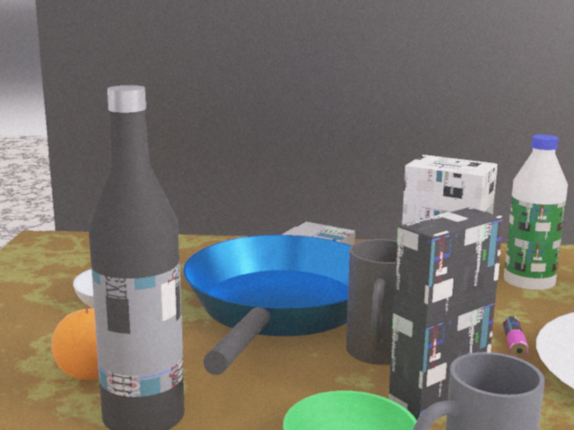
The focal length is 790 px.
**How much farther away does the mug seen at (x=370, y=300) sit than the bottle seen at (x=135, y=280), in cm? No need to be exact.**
16

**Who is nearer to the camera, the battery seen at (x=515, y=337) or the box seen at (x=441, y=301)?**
box

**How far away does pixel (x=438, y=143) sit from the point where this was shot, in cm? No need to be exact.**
132

